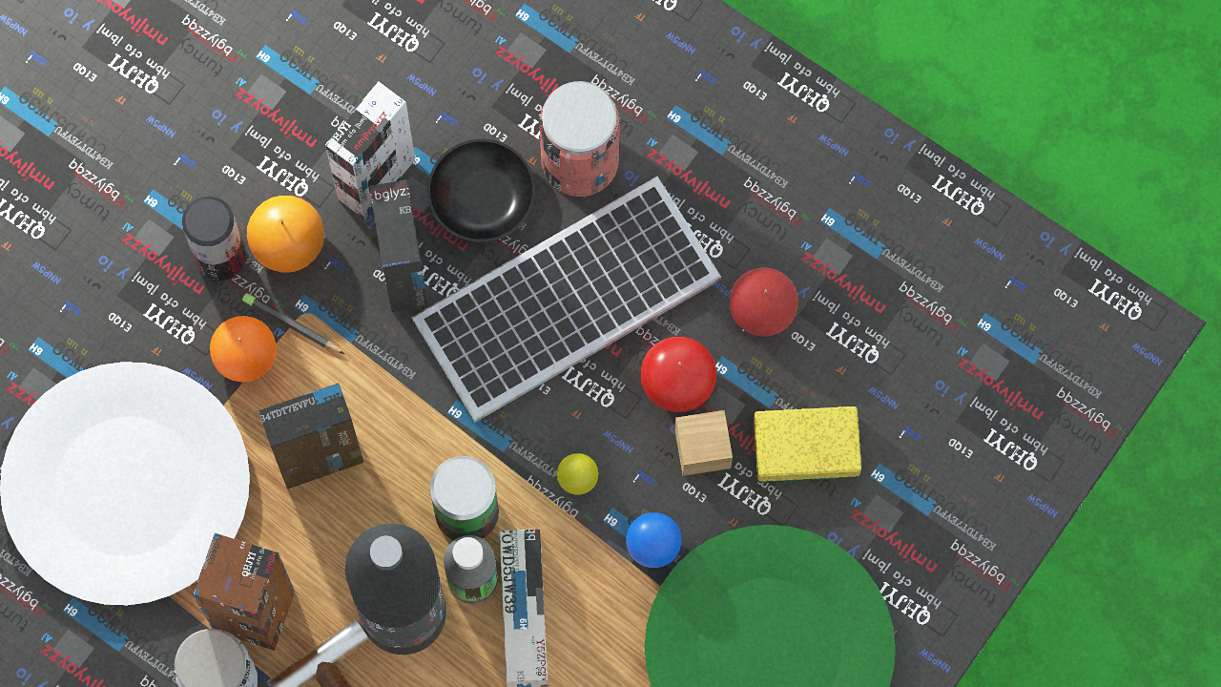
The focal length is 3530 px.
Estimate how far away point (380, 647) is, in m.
3.610
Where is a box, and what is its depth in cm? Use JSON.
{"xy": [312, 435], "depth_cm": 349.0}
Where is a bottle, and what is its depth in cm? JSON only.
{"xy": [470, 569], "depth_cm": 351.1}
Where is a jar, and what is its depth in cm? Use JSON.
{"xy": [579, 138], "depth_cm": 360.2}
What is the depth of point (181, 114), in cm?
376.6
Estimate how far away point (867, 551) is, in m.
3.645
